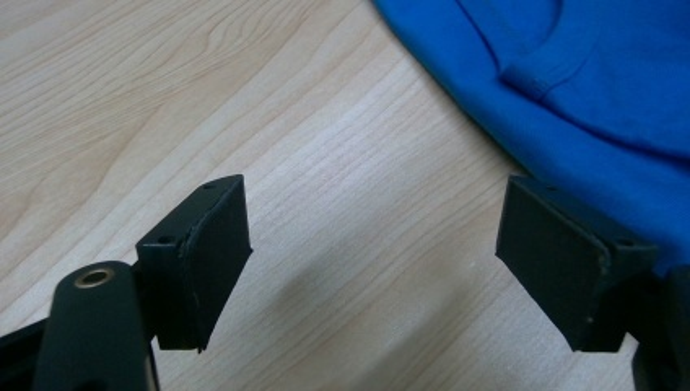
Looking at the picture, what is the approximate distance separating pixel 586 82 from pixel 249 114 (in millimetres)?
132

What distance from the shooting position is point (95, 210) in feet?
0.44

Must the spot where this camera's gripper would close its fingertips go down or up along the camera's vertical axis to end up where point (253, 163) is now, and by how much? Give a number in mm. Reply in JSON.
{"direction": "up", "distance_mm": 20}

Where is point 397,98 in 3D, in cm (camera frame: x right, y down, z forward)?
(2.2, -4.2, 15.1)

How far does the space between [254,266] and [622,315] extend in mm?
101

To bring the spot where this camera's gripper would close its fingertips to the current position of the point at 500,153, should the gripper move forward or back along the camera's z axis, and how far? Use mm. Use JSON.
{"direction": "forward", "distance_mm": 24}

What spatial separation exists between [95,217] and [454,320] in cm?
13.6

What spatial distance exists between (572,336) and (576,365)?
4.5 cm

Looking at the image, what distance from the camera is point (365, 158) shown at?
5.46 inches

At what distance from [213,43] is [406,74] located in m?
0.09

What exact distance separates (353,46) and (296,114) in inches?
1.82

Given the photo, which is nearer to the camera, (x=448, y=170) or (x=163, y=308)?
(x=163, y=308)

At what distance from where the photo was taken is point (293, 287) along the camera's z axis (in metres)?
0.12

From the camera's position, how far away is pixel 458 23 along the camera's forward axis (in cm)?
16.0

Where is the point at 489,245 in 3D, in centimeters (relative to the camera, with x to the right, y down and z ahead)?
(5.0, 1.7, 12.2)

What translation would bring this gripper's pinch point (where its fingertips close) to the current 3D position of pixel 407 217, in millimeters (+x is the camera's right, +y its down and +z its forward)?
(13, 0, 14)

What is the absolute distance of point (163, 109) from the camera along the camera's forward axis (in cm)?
15.4

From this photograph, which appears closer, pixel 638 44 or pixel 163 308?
pixel 163 308

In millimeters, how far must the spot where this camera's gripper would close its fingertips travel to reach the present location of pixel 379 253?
15

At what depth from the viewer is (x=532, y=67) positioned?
0.420 ft

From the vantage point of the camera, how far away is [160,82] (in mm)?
162

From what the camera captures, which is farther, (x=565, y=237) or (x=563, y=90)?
(x=563, y=90)

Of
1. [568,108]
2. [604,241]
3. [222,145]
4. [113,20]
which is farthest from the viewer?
[113,20]

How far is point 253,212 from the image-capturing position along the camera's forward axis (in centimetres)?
13.1

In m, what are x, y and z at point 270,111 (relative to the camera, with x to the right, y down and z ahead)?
(-0.032, -0.036, 0.151)

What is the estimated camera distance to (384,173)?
5.34 inches

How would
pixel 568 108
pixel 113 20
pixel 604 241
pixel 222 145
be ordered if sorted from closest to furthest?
pixel 604 241
pixel 568 108
pixel 222 145
pixel 113 20
